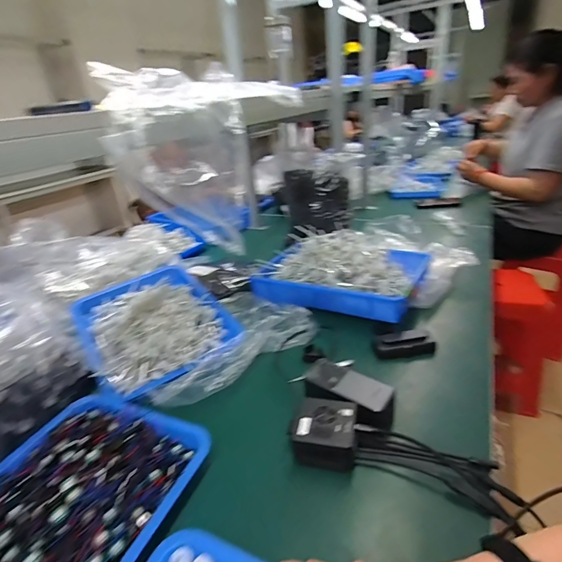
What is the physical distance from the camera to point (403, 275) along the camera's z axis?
79.3cm

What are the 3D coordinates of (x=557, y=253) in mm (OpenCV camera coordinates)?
(1191, -118, 1522)

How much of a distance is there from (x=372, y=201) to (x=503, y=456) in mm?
993

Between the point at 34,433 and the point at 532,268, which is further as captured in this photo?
the point at 532,268

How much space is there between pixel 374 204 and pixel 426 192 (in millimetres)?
260

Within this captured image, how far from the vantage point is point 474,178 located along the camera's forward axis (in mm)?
1485

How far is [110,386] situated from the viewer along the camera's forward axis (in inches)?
22.41

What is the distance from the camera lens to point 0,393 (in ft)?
1.650

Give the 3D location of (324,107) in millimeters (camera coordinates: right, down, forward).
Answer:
(122, -489, 995)

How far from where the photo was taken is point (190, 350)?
2.102 ft

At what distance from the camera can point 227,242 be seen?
56.5 cm

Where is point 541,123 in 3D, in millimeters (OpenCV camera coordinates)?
(1009, -610, 1369)

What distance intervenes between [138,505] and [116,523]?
0.086 feet

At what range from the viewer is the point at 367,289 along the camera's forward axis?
2.381 feet

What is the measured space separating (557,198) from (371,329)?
1207 mm

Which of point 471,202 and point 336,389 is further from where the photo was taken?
point 471,202

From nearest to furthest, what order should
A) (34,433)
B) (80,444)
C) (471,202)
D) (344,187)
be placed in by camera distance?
(80,444) < (34,433) < (344,187) < (471,202)

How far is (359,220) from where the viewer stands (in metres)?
1.033

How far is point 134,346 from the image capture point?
1.966 ft

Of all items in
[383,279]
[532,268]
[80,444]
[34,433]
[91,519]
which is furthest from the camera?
[532,268]

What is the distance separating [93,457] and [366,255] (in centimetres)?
60.2

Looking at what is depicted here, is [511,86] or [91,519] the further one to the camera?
[511,86]

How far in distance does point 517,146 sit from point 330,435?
161.0 cm
